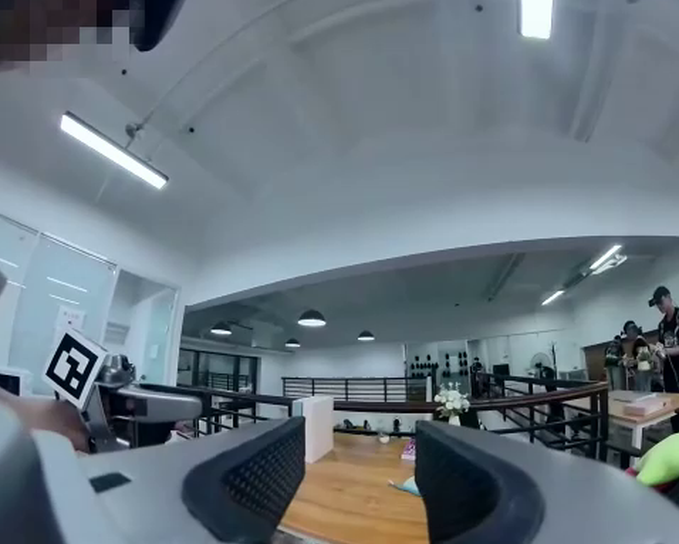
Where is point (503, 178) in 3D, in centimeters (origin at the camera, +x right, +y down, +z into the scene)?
(147.1, -93.9, 164.1)

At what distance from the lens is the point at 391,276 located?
15.281 ft

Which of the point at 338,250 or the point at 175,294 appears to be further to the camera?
the point at 175,294

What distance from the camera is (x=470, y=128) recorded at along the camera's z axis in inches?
76.97

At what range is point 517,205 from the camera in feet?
4.84

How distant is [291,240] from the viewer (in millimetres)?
2340

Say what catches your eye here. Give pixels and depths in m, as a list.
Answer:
- pouch (404,485): 0.545 m

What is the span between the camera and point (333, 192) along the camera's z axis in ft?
7.83

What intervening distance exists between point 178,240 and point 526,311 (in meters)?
7.49

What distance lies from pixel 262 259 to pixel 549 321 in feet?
21.69

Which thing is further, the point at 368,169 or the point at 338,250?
the point at 368,169

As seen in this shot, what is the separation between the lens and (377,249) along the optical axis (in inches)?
71.84

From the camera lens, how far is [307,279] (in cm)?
210.4

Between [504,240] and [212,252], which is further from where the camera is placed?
[212,252]

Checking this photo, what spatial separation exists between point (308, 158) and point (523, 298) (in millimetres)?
5928

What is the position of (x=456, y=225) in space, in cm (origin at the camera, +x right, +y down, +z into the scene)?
(94.3, -41.4, 162.3)

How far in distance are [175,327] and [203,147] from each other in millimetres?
2311

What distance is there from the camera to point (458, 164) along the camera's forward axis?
6.266 ft
